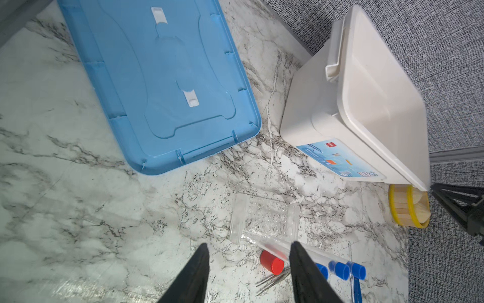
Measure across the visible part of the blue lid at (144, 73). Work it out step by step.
True size ≈ 25.3 cm
Edges: (96, 92), (232, 40)
Apparent size = √((232 - 96)² + (92 - 40)²) = 146 px
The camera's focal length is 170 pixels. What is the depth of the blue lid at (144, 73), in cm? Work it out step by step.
Depth = focal length · true size / apparent size = 170 · 25.3 / 146 = 29.5 cm
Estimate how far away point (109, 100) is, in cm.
23.4
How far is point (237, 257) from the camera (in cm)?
30.1
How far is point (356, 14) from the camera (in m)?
0.275
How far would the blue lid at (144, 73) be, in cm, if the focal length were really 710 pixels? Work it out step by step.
Depth = focal length · true size / apparent size = 710 · 25.3 / 146 = 123.0 cm
